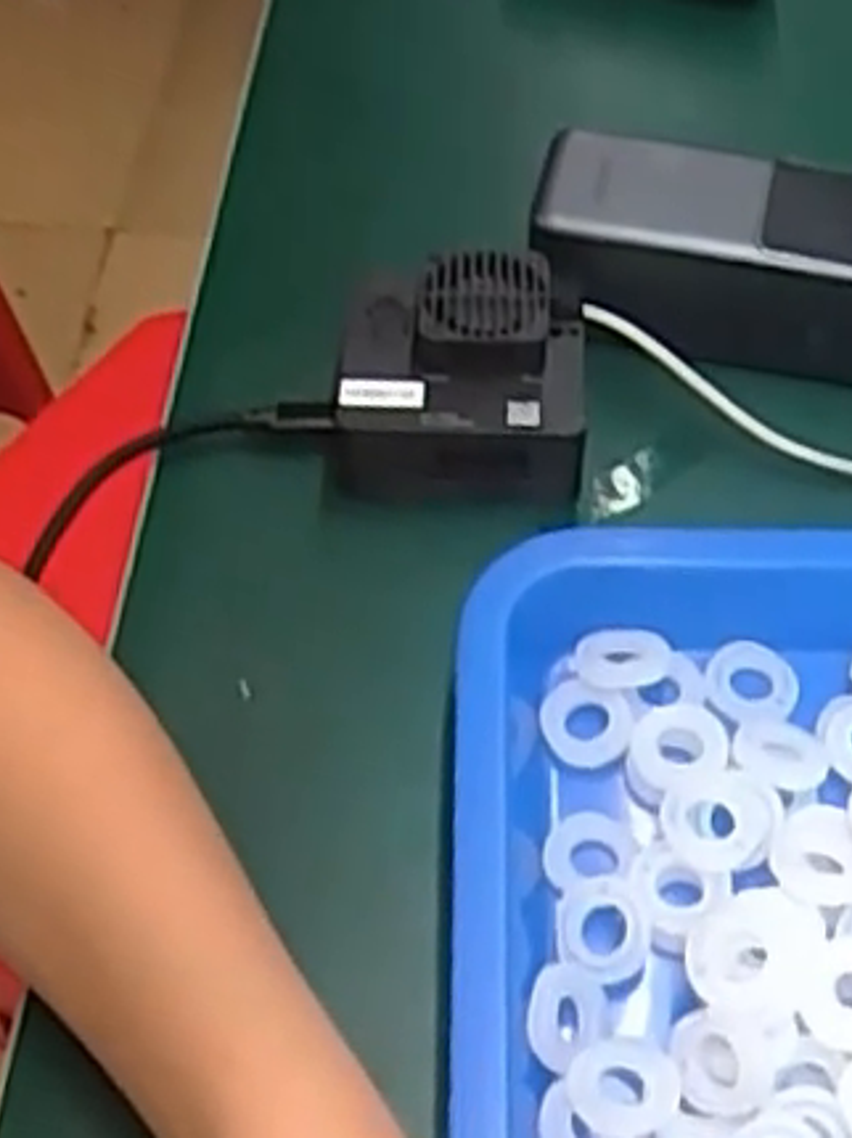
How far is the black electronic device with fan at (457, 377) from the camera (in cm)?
48.3
